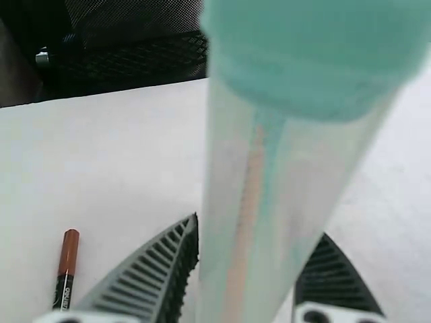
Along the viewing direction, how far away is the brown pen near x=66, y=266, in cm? 21.9
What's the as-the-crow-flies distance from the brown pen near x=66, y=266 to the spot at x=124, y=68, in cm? 55.6
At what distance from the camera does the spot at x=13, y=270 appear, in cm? 22.7
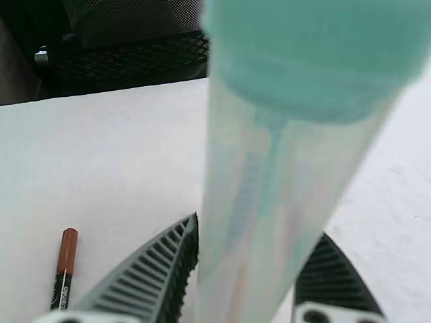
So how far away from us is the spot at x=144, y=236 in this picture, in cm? 24.6
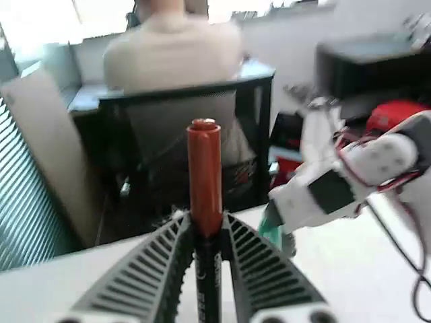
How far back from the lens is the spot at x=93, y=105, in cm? 146.1
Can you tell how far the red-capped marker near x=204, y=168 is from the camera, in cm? 11.5
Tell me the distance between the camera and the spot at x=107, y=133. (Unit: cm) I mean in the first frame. 34.1
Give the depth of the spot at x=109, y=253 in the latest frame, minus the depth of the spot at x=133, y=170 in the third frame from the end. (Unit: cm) 28.8
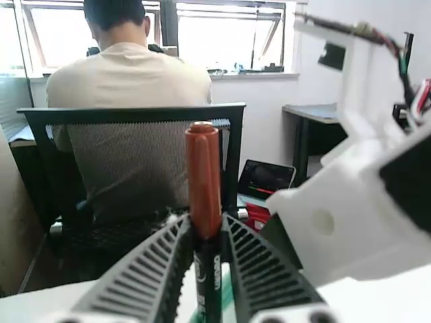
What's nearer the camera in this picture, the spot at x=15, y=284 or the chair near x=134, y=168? chair near x=134, y=168
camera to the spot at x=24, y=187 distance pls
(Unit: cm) 120.2
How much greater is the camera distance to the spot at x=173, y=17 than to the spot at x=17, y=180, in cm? 73.3
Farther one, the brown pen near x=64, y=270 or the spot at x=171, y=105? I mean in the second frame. spot at x=171, y=105
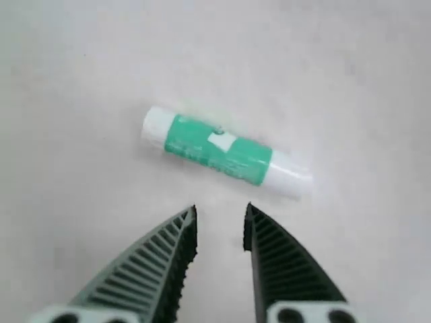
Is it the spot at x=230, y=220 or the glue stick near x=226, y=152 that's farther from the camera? spot at x=230, y=220
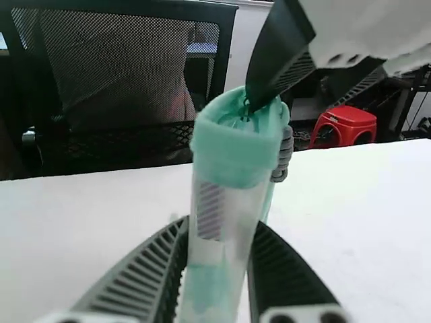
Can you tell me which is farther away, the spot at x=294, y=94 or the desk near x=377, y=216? spot at x=294, y=94
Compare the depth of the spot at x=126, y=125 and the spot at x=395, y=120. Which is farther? spot at x=395, y=120
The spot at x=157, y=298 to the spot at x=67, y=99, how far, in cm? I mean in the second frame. 36.1
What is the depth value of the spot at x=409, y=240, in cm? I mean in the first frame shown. 24.3
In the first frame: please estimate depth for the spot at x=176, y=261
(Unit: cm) 9.9
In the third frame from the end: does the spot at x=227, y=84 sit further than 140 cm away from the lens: Yes.
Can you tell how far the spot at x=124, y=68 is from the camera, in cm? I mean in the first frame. 68.7
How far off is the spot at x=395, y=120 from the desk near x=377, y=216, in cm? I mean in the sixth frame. 193.0
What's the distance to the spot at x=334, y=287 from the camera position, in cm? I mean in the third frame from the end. 43.6
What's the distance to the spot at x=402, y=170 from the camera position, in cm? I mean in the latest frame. 52.5
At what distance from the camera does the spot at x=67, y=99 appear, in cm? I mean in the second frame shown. 38.3
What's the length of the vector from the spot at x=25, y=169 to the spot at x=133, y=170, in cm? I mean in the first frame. 10.8
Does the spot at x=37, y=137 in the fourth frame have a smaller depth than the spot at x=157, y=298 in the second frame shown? No.
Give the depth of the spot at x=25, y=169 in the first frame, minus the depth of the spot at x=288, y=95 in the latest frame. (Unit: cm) -189.5
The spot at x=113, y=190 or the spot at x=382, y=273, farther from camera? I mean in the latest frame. spot at x=113, y=190
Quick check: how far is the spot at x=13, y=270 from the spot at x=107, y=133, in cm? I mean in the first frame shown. 16.3
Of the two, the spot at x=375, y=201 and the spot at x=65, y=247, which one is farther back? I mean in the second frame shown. spot at x=375, y=201
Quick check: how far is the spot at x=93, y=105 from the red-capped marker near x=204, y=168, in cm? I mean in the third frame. 149.0
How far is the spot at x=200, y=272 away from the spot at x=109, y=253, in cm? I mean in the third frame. 51.5
